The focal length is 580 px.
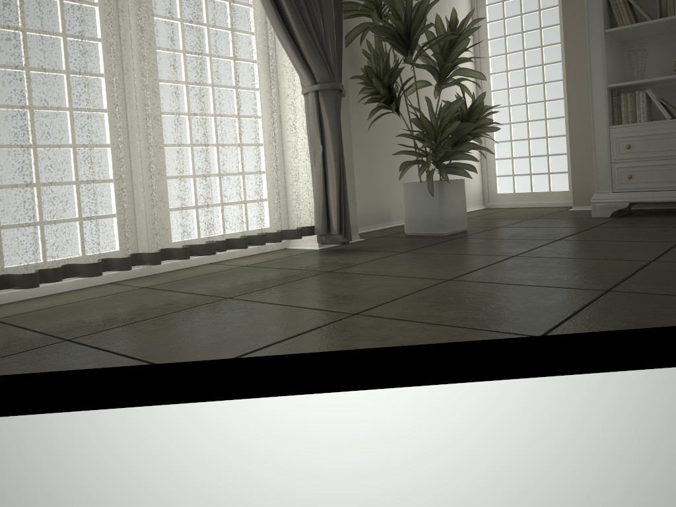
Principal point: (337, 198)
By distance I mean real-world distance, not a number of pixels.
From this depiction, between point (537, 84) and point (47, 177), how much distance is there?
14.8 ft

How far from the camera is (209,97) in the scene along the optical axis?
291 cm

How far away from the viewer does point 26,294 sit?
8.16 feet

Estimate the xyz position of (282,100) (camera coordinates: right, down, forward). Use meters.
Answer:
(-0.31, -0.55, 3.27)

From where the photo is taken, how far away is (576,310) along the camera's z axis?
1671mm

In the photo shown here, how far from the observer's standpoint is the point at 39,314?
7.09 feet

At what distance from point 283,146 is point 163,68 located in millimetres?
821

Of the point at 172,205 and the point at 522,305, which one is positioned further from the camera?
the point at 172,205

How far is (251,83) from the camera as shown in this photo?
3056mm

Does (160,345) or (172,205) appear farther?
(172,205)

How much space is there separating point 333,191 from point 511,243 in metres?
1.01

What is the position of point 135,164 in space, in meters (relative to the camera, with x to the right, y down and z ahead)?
(-0.91, -0.15, 2.60)

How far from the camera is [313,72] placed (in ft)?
10.4

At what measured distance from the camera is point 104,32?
2445 mm

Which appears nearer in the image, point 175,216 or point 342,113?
point 175,216

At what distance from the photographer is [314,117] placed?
3218 mm

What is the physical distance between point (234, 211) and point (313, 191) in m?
0.57

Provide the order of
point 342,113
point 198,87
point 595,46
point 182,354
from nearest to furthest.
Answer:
1. point 182,354
2. point 198,87
3. point 342,113
4. point 595,46

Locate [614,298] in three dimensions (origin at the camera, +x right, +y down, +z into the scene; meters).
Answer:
(0.84, 0.31, 1.78)

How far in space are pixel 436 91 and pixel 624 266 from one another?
2.43m

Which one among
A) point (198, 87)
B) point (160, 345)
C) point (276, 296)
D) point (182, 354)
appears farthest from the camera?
point (198, 87)

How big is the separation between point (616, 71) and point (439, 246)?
7.35ft

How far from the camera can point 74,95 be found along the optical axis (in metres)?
2.33
